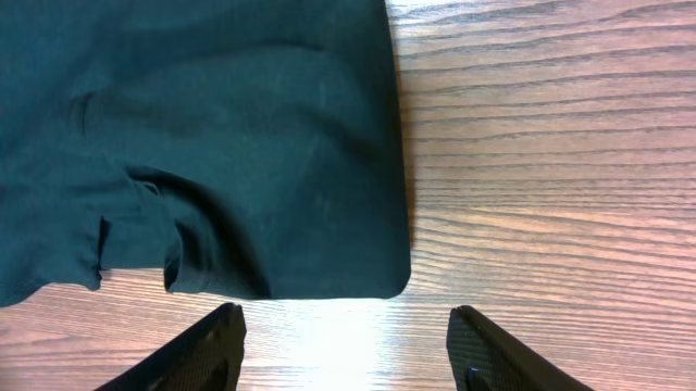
Tell me the along-axis distance from the gripper's tips to the dark fabric at pixel x=201, y=163. Report lengths in centimetres.
Answer: 15.6
can u tell if the dark fabric at pixel x=201, y=163 is left or right of gripper
Answer: left
